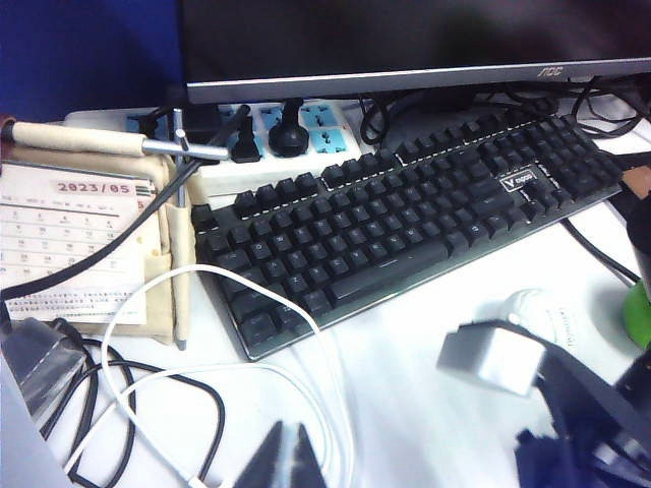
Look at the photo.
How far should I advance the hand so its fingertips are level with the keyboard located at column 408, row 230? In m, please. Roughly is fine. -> about 0.30 meters
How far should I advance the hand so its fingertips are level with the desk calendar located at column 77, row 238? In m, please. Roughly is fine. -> about 0.19 meters
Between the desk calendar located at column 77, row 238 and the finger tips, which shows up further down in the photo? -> the finger tips
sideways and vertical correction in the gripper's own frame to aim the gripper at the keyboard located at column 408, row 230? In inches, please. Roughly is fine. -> right by 3 inches, then down by 4 inches
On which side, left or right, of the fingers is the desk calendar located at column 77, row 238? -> left
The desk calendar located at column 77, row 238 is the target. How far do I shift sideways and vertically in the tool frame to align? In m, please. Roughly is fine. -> left by 0.15 meters, then down by 0.06 meters
